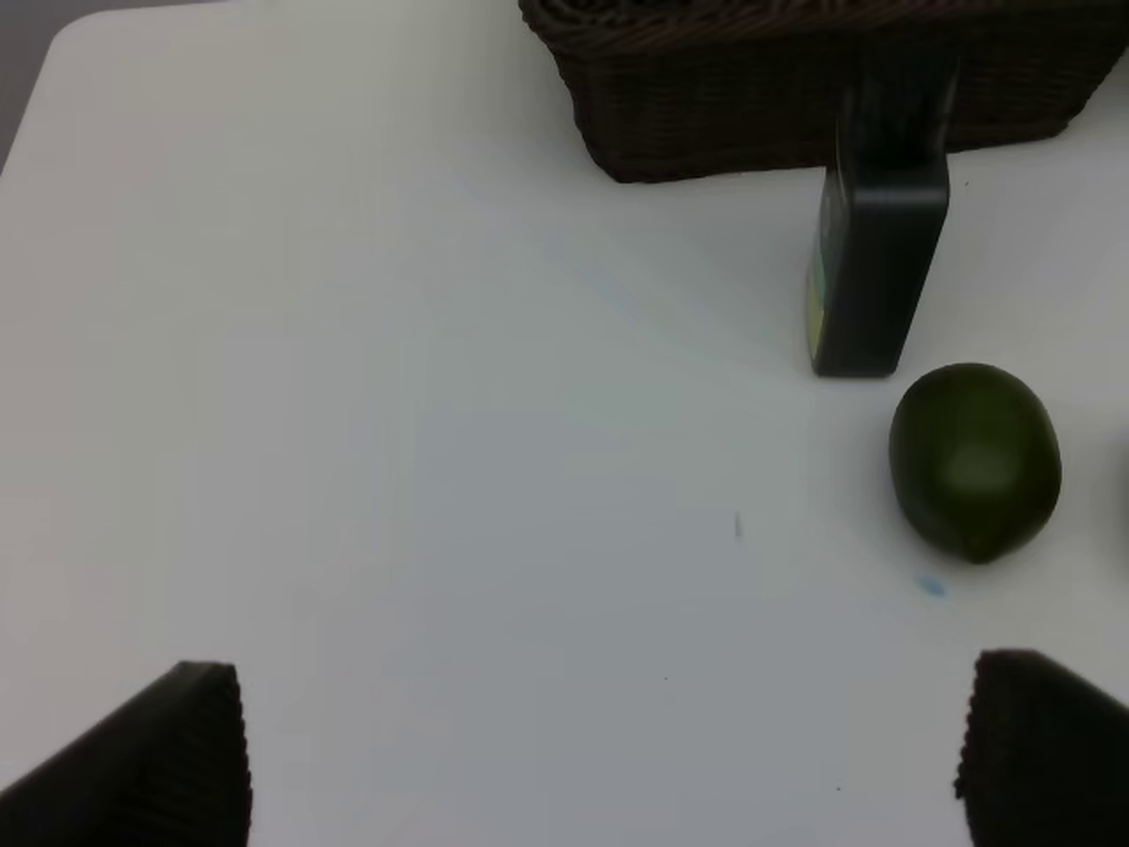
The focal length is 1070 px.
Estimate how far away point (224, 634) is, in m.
0.39
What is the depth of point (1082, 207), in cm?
49.7
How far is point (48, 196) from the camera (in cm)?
52.6
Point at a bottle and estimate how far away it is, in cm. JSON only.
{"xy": [884, 207], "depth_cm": 36.8}
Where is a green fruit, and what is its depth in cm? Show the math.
Location: (974, 445)
Edges: (959, 366), (991, 559)
Span in pixels = √((991 - 959)² + (559 - 366)²) = 196 px
Real span ≈ 7.2 cm
Distance from the camera = focal length · real span / span in pixels = 1070 · 7.2 / 196 = 39.3 cm
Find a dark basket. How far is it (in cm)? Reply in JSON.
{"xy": [688, 89], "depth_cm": 46.1}
